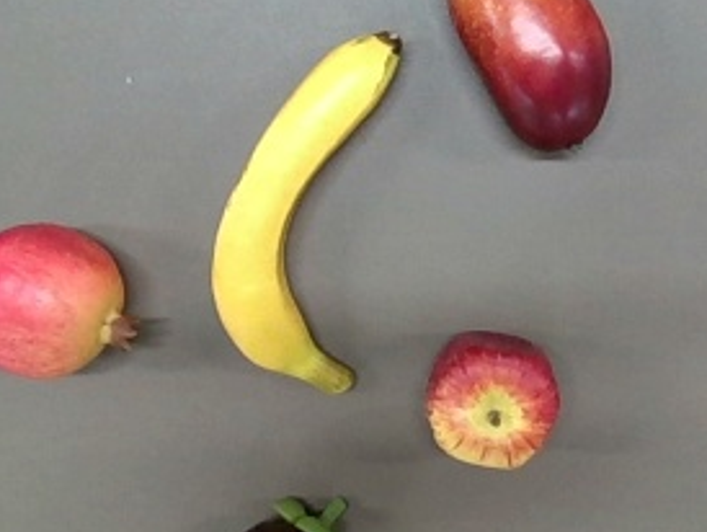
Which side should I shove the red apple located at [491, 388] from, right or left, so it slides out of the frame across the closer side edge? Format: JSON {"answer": "left"}
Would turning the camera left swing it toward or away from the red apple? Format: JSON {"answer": "away from"}
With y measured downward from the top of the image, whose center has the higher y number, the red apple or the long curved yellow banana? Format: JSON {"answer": "the red apple"}
